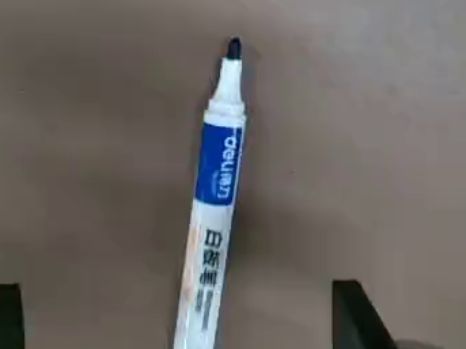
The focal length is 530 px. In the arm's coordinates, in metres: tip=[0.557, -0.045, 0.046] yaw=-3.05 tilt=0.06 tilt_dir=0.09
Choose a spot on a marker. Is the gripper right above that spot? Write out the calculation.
Marker: pixel (209, 234)
Spot straight below the gripper: (192, 242)
Gap right in the image ≈ 0.006 m
Gap up in the image ≈ 0.003 m
Image right, in the arm's axes = (cos(yaw), sin(yaw)) = (cos(-3.05), sin(-3.05)) = (-0.996, -0.091)
Image up, in the arm's axes = (-sin(yaw), cos(yaw)) = (0.091, -0.996)
Move = gap right × image right + gap up × image up = 0.006 × (-0.996, -0.091) + 0.003 × (0.091, -0.996) = (-0.006, -0.004) m
Target = tip + move = (0.557, -0.045) + (-0.006, -0.004) = (0.551, -0.049) m
Distance to move = √((-0.006)² + (-0.004)²) = 0.007 m
Lined up (within 0.02 m)? 0.007 < 0.02, so yes
